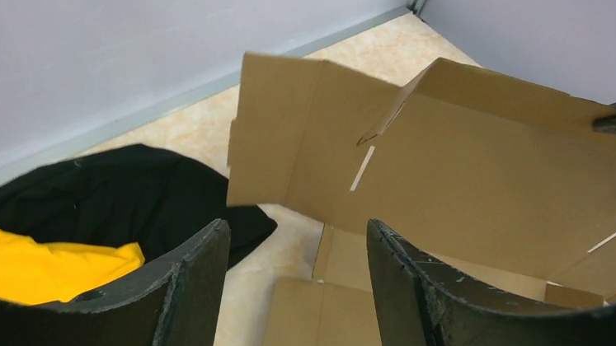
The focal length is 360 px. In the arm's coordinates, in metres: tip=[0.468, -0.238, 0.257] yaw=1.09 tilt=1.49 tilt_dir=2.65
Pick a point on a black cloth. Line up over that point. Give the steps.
Black cloth: pixel (129, 194)
Where the gripper would land: (261, 343)
Gap right in the image ≈ -0.147 m
Gap up in the image ≈ 0.134 m
Image right, in the arm's axes = (cos(yaw), sin(yaw)) = (cos(1.09), sin(1.09)) = (0.462, 0.887)
Image up, in the arm's axes = (-sin(yaw), cos(yaw)) = (-0.887, 0.462)
Move = gap right × image right + gap up × image up = -0.147 × (0.462, 0.887) + 0.134 × (-0.887, 0.462) = (-0.187, -0.068) m
New position = tip + move = (0.468, -0.238) + (-0.187, -0.068) = (0.281, -0.306) m
Length of the move = √((-0.187)² + (-0.068)²) = 0.199 m
Lined up before moving (within 0.02 m)? 0.199 ≥ 0.02, so no
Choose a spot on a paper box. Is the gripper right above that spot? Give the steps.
Paper box: pixel (464, 156)
Where the gripper would land: (261, 343)
Gap right in the image ≈ 0.156 m
Gap up in the image ≈ 0.123 m
Image right, in the arm's axes = (cos(yaw), sin(yaw)) = (cos(1.09), sin(1.09)) = (0.462, 0.887)
Image up, in the arm's axes = (-sin(yaw), cos(yaw)) = (-0.887, 0.462)
Move = gap right × image right + gap up × image up = 0.156 × (0.462, 0.887) + 0.123 × (-0.887, 0.462) = (-0.037, 0.195) m
New position = tip + move = (0.468, -0.238) + (-0.037, 0.195) = (0.431, -0.043) m
Length of the move = √((-0.037)² + 0.195²) = 0.198 m
Lined up (within 0.02 m)? 0.198 ≥ 0.02, so no
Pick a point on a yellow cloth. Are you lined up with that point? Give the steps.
Yellow cloth: pixel (27, 273)
Where the gripper would land: (261, 343)
Gap right in the image ≈ -0.194 m
Gap up in the image ≈ 0.034 m
Image right, in the arm's axes = (cos(yaw), sin(yaw)) = (cos(1.09), sin(1.09)) = (0.462, 0.887)
Image up, in the arm's axes = (-sin(yaw), cos(yaw)) = (-0.887, 0.462)
Move = gap right × image right + gap up × image up = -0.194 × (0.462, 0.887) + 0.034 × (-0.887, 0.462) = (-0.120, -0.156) m
New position = tip + move = (0.468, -0.238) + (-0.120, -0.156) = (0.348, -0.394) m
Length of the move = √((-0.120)² + (-0.156)²) = 0.197 m
Lined up (within 0.02 m)? 0.197 ≥ 0.02, so no
